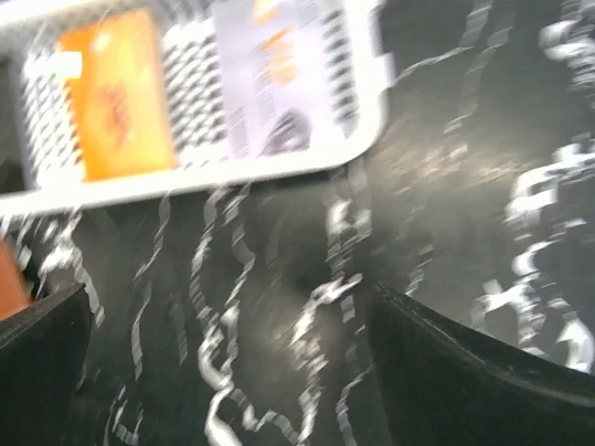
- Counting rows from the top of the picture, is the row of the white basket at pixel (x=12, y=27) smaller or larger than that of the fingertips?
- smaller
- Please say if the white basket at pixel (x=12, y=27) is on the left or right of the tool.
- left
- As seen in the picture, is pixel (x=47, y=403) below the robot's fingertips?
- yes
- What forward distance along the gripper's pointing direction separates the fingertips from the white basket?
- approx. 168 millimeters
